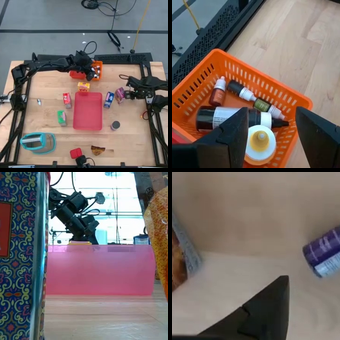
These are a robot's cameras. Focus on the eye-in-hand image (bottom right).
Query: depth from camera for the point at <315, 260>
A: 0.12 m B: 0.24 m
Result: A
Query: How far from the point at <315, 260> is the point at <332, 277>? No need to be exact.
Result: 0.02 m
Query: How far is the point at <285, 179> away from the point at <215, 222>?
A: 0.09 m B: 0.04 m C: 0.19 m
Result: B
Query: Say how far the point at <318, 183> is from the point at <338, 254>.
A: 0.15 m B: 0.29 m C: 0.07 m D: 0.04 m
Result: D
